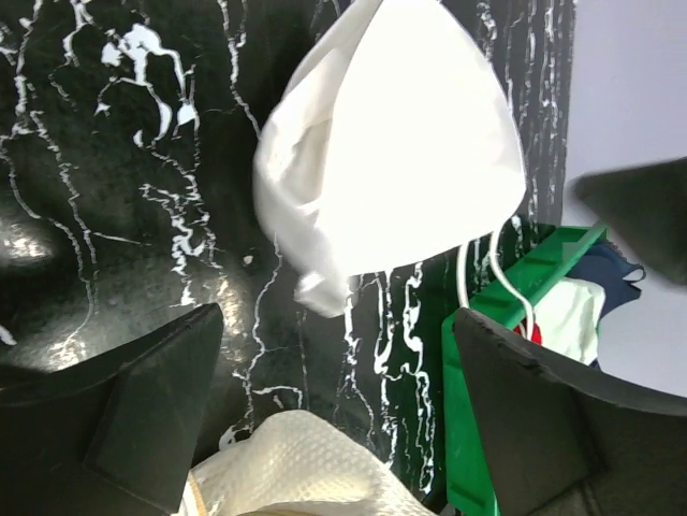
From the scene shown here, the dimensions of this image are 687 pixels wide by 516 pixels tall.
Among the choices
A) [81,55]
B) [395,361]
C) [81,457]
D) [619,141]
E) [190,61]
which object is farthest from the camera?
[619,141]

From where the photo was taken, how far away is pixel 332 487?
0.601 feet

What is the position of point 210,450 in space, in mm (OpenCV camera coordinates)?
(-69, 97, 214)

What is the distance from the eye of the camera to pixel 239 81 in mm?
196

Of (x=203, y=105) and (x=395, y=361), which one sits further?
(x=395, y=361)

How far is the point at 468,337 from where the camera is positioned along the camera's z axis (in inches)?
4.93

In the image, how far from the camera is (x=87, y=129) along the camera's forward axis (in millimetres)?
153

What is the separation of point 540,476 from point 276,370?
17.4 cm

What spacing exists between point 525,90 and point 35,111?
44.7cm

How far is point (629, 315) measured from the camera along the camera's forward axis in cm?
65.4

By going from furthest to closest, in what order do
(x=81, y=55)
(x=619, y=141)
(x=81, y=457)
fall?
(x=619, y=141), (x=81, y=55), (x=81, y=457)

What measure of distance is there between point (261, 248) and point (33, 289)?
10.0 centimetres

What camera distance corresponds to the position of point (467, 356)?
0.412 ft

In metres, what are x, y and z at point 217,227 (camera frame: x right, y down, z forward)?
(-0.061, -0.016, 0.199)

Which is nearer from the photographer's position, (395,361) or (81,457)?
(81,457)

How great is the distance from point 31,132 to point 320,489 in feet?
0.590

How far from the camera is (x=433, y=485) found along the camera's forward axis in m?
0.420

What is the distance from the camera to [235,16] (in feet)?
0.624

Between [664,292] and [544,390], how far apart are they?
0.688 m

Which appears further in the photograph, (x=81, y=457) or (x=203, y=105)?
(x=203, y=105)

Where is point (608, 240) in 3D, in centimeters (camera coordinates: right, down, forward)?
(33.8, -2.8, 53.3)

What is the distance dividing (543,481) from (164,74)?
188 millimetres

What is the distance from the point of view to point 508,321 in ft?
1.091
